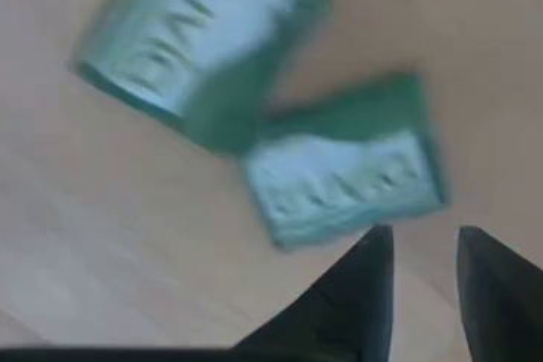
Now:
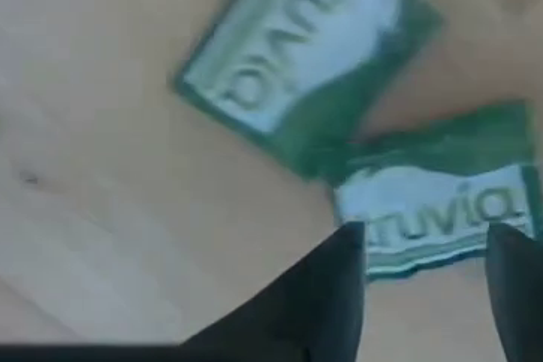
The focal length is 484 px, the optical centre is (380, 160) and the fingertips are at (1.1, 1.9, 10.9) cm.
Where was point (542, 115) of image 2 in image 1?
[432, 90]
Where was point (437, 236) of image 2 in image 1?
[342, 200]
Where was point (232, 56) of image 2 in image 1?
[130, 38]
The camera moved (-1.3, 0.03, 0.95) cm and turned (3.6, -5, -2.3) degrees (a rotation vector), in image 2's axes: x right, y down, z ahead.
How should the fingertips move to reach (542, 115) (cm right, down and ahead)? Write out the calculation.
In image 1: (432, 90)
Lens distortion: small
Corrected for the turn = (432, 90) rotated by (-3.6, 5, 2.3) degrees = (477, 123)
Disparity in x = 477 - 542 = -65 px
Pixels from centre = 477 - 380 = 97 px
Depth = (focal length * move right - pixels from centre * move ahead) / disparity = (484 * (-1.3) - 97 * 0.95) / (-65) = (-629.2 - 92.15) / (-65) = -721.35 / (-65) = 11.1 cm
Right of the camera = (x - centre x) * depth / focal length = (542 - 380) * 11.1 / 484 = 3.7 cm
Down from the camera = (y - centre y) * depth / focal length = (115 - 160) * 11.1 / 484 = -1.0 cm
Offset = (right, down, depth) - fingertips = (3.7, -1.0, 11.1) - (1.1, 1.9, 10.9) = (2.6, -2.9, 0.2) cm
Would the fingertips close on that exact spot? no
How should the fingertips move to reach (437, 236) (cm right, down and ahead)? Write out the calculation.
In image 1: (342, 200)
Lens distortion: small
Corrected for the turn = (342, 200) rotated by (-3.6, 5, 2.3) degrees = (382, 230)
Disparity in x = 382 - 437 = -55 px
Pixels from centre = 382 - 380 = 2 px
Depth = (focal length * move right - pixels from centre * move ahead) / disparity = (484 * (-1.3) - 2 * 0.95) / (-55) = (-629.2 - 1.9) / (-55) = -631.1 / (-55) = 11.5 cm
Right of the camera = (x - centre x) * depth / focal length = (437 - 380) * 11.5 / 484 = 1.4 cm
Down from the camera = (y - centre y) * depth / focal length = (236 - 160) * 11.5 / 484 = 1.8 cm
Offset = (right, down, depth) - fingertips = (1.4, 1.8, 11.5) - (1.1, 1.9, 10.9) = (0.3, -0.1, 0.6) cm
Would the fingertips close on that exact spot? maybe
